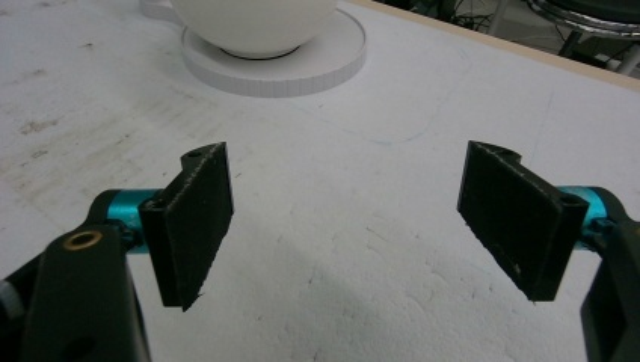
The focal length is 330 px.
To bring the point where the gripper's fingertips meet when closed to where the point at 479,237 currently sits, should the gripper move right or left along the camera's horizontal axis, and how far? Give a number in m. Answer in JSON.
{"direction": "right", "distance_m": 0.041}

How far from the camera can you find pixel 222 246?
6.43 inches

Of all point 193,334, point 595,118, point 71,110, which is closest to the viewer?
point 193,334

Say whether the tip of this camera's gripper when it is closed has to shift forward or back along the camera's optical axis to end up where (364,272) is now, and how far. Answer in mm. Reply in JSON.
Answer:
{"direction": "forward", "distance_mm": 48}

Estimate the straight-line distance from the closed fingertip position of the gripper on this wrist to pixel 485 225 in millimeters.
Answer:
44

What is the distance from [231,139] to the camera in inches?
8.53

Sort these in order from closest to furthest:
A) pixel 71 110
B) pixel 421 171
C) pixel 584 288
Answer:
pixel 584 288 → pixel 421 171 → pixel 71 110

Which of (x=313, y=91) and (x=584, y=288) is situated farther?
(x=313, y=91)

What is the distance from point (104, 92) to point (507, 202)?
0.276 metres

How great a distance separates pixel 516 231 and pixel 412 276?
82mm

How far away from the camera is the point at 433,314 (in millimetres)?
148

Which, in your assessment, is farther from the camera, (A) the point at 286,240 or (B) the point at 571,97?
(B) the point at 571,97

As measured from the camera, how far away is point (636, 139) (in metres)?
0.241

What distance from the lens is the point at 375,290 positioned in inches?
6.09

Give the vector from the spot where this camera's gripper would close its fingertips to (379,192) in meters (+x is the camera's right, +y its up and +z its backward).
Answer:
(0.027, 0.000, -0.082)

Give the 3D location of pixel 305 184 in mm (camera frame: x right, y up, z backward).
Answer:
(-8, -3, -194)

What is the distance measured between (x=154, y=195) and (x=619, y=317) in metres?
0.103

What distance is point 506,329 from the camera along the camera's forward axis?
145 millimetres

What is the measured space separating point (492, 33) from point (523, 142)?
1.573 meters

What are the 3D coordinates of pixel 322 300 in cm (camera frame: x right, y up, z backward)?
(0.1, -5.5, -14.9)

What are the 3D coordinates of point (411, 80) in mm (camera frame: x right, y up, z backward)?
(78, 85, -280)

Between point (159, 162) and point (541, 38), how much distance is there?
2106 mm

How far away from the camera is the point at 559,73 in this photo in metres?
0.302

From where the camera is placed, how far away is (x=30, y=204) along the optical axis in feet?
0.578

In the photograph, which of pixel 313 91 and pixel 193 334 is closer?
pixel 193 334

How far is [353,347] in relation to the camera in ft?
0.449

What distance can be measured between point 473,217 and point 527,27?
219.6 centimetres
